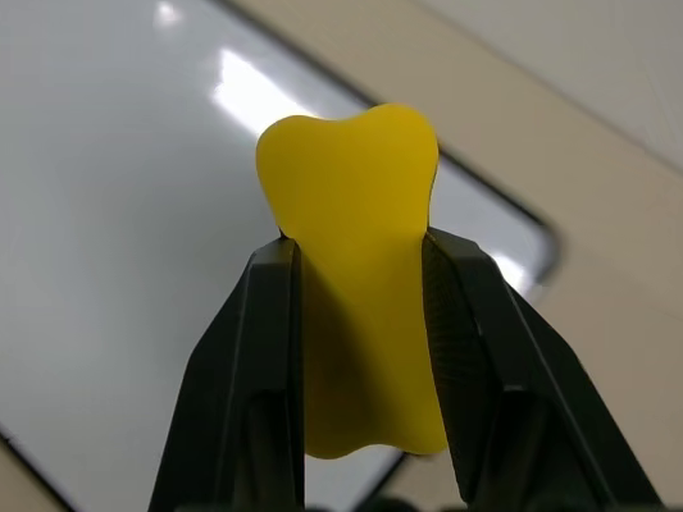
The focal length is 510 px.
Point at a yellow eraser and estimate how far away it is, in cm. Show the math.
Pixel: (346, 182)
Opposite edges: (345, 120), (362, 446)
Size in pixels = √((362 − 345)² + (446 − 120)²) = 326 px
Physical size ≈ 6.3 cm
Distance from the camera = focal length × physical size ÷ size in pixels = 510 × 6.3 ÷ 326 = 9.9 cm
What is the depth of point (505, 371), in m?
0.062
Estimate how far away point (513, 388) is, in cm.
6.1
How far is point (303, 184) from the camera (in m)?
0.099
